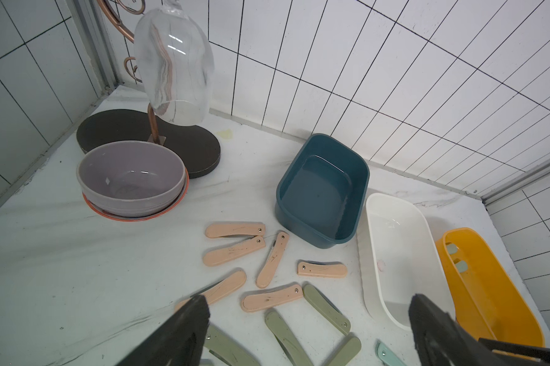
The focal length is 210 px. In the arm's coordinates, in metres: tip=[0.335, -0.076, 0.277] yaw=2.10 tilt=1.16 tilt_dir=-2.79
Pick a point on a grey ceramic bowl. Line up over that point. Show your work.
Grey ceramic bowl: at (131, 174)
Going straight down, the gripper lands at: (231, 338)
Offset right in the picture ≈ -0.188 m
Offset up in the picture ≈ 0.185 m
Picture right, in the arm's axes = (cos(yaw), sin(yaw)) = (cos(2.10), sin(2.10)) = (-0.505, 0.863)
Picture up, in the arm's axes = (-sin(yaw), cos(yaw)) = (-0.863, -0.505)
Move = offset right × picture right + offset up × picture up = -0.188 × (-0.505, 0.863) + 0.185 × (-0.863, -0.505) = (-0.065, -0.256) m
New position = tip + move = (0.335, -0.076) + (-0.065, -0.256) = (0.270, -0.332) m
Length of the move = √((-0.065)² + (-0.256)²) = 0.264 m
Lined up before moving (within 0.02 m)? 0.264 ≥ 0.02, so no
